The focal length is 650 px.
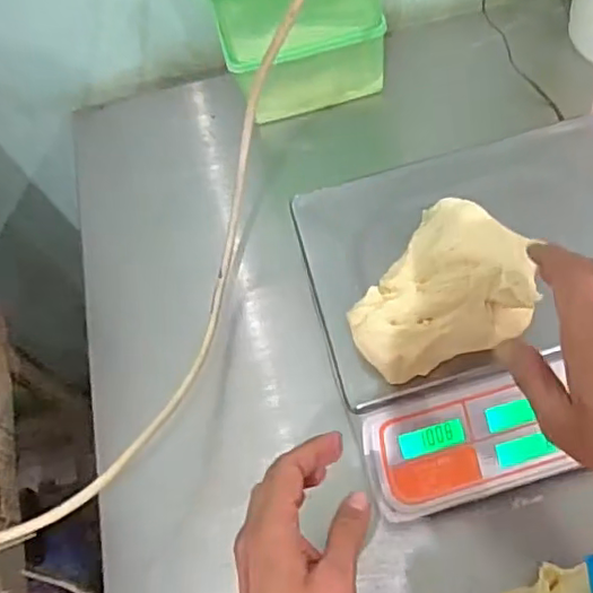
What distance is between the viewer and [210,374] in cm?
73.1

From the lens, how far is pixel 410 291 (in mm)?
517

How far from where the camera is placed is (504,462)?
54.8 centimetres

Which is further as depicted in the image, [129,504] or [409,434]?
[129,504]

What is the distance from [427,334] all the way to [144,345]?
0.38 m

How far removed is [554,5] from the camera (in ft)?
2.86

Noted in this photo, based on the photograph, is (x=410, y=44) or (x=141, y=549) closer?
(x=141, y=549)

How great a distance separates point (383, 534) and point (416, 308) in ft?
0.74

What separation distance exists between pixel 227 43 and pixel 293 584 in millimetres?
592

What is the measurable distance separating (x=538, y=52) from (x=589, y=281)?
0.60 m

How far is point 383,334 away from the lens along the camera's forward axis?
518 mm

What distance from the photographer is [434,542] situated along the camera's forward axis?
1.919 feet

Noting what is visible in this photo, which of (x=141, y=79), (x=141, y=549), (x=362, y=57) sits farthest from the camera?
(x=141, y=79)

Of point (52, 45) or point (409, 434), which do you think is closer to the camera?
point (409, 434)

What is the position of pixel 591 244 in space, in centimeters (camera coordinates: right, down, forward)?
(27.3, -4.8, 57.9)

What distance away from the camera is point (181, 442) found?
70.5 centimetres

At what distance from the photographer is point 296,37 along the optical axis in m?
0.77

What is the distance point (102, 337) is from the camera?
0.75 meters

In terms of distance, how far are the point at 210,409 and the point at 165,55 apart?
0.48 m

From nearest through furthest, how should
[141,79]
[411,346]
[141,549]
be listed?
[411,346]
[141,549]
[141,79]

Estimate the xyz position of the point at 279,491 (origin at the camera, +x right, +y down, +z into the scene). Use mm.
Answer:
(-10, 125, 420)

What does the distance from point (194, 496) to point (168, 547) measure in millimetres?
56

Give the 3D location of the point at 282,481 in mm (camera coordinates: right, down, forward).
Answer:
(-8, 120, 424)
